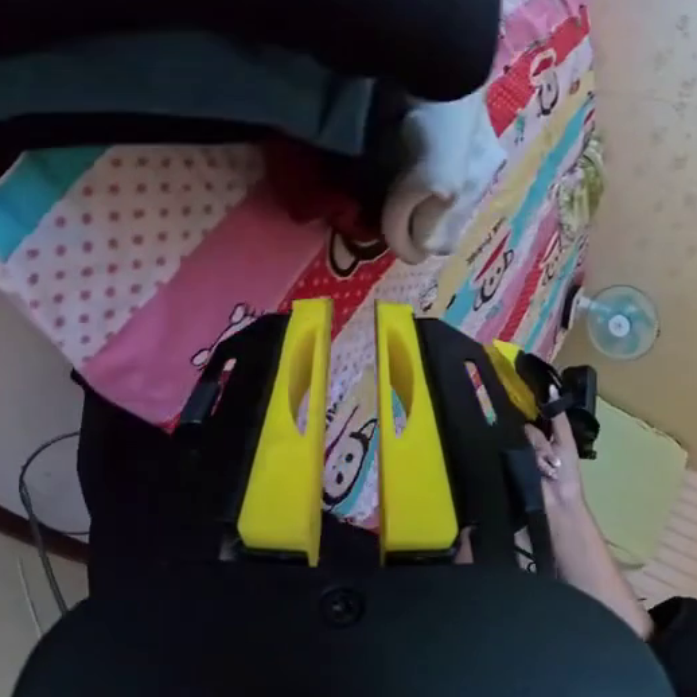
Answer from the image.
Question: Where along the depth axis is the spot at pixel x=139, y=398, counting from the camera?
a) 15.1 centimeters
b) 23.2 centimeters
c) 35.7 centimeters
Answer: c) 35.7 centimeters

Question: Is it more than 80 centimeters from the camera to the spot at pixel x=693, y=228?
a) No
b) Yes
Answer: b) Yes

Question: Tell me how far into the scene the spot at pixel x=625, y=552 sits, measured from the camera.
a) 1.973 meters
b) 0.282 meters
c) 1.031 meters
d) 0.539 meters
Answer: a) 1.973 meters

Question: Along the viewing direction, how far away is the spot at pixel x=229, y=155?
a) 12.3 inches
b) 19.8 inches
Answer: a) 12.3 inches

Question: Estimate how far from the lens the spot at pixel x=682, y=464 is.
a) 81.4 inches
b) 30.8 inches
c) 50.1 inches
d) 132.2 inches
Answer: a) 81.4 inches

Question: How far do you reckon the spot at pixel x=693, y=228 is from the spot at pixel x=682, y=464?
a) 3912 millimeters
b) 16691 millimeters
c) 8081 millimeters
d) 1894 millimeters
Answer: d) 1894 millimeters

